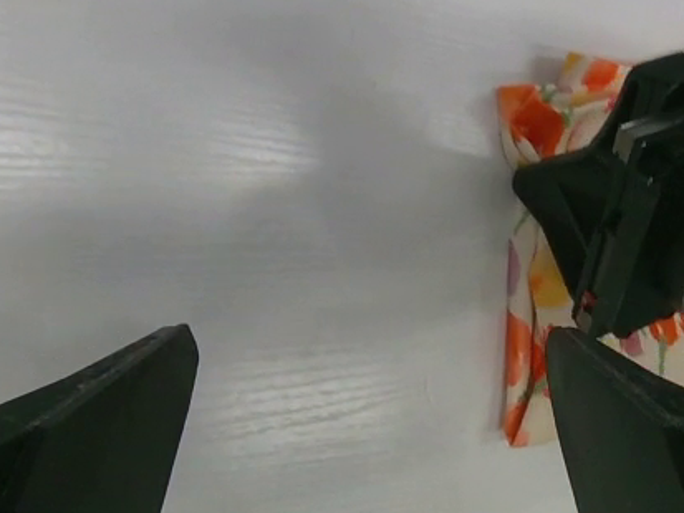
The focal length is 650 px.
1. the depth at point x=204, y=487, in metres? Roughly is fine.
~0.25 metres
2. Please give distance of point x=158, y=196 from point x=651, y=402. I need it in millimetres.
~184 millimetres
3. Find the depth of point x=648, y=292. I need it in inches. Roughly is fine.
~8 inches
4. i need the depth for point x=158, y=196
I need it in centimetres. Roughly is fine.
~23 centimetres
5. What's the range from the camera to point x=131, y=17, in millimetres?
~227 millimetres
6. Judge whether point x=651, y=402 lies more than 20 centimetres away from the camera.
no
